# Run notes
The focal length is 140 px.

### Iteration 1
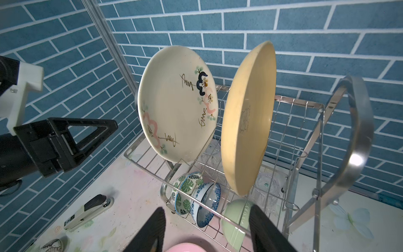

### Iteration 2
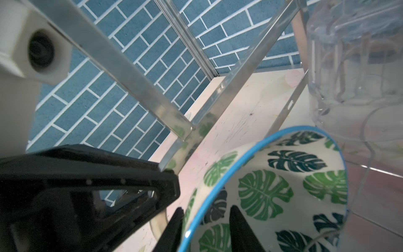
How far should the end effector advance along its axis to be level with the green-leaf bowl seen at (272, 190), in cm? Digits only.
1.9
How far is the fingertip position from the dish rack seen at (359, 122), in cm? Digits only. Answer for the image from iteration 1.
17.1
